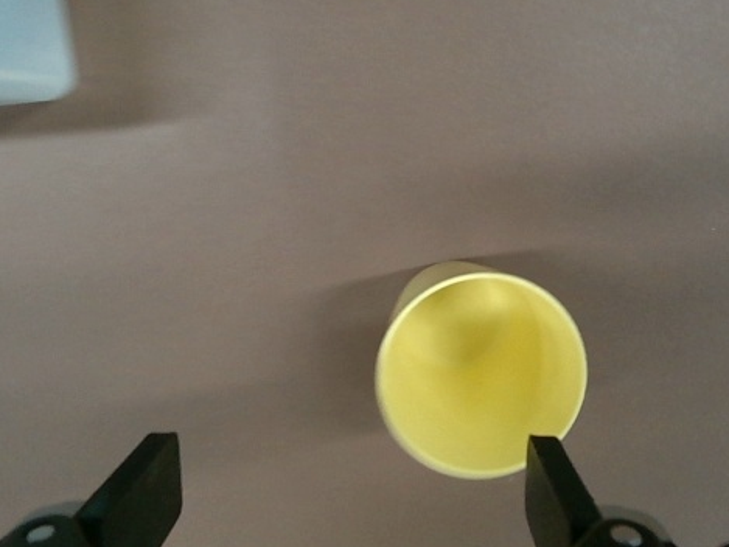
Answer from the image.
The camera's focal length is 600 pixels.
> What depth does the camera see the point at (575, 187) at?
The camera is 11.1 inches from the point at (575, 187).
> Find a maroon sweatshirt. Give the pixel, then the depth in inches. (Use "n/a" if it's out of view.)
n/a
> Point to the cup. (Use "n/a" if it's out of view.)
(481, 372)
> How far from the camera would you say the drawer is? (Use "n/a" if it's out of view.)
n/a
